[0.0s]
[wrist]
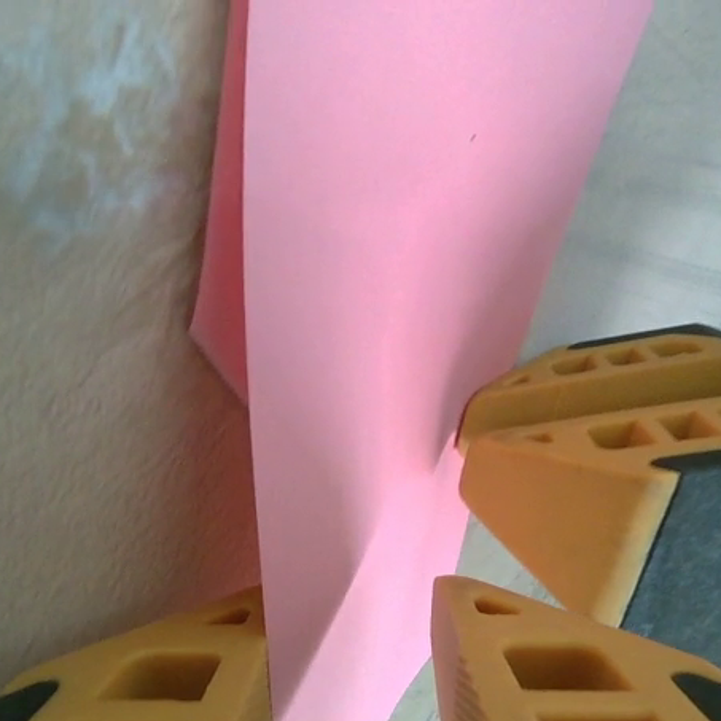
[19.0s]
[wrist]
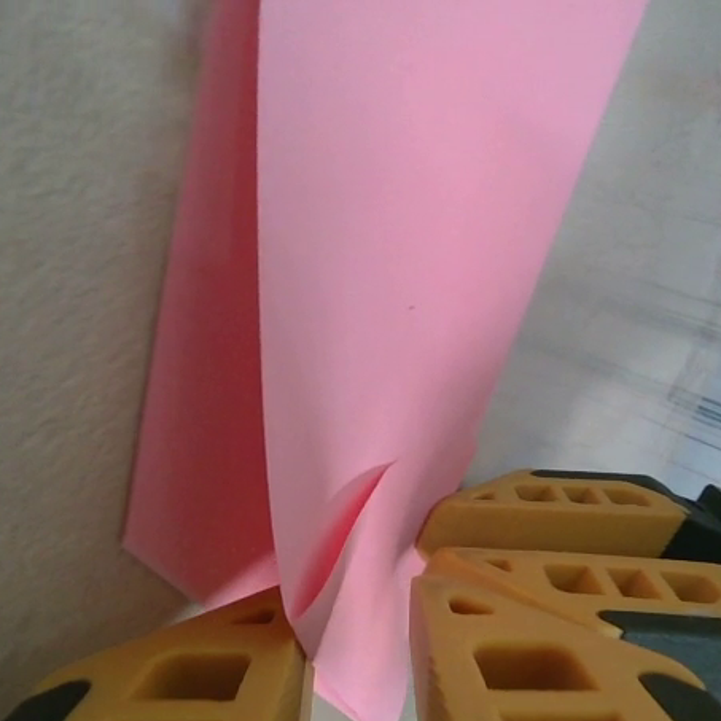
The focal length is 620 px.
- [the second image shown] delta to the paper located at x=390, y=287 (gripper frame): right 0.5 centimeters, then up 4.1 centimeters, then forward 2.6 centimeters
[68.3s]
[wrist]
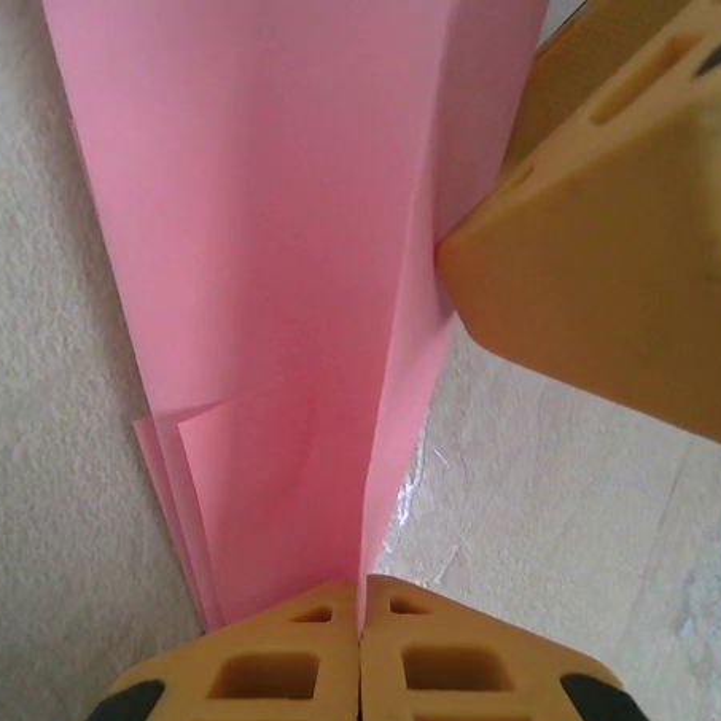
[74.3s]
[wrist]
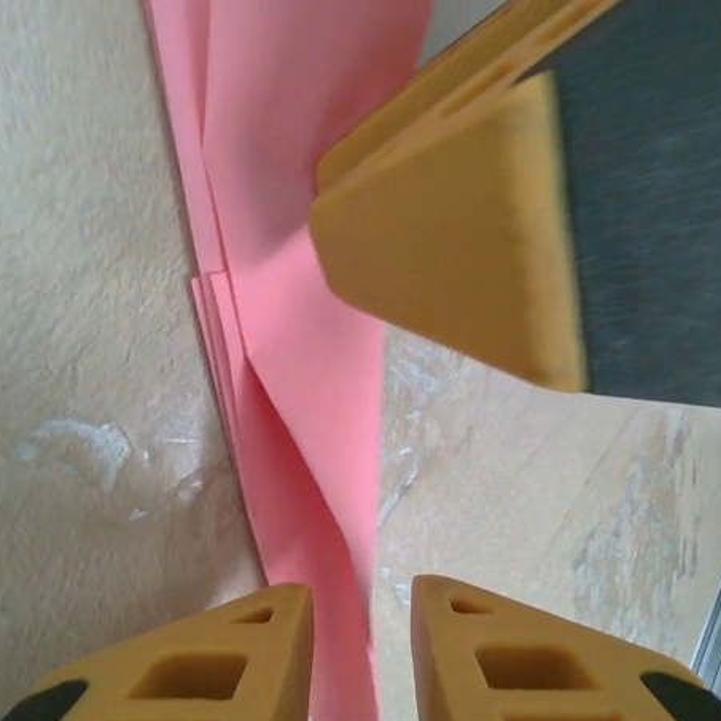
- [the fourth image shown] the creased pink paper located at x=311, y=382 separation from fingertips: 3.9 centimeters
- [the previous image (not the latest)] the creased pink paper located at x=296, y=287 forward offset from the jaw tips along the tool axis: 2.1 centimeters
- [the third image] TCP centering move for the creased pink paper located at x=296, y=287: left 0.9 centimeters, then up 4.3 centimeters
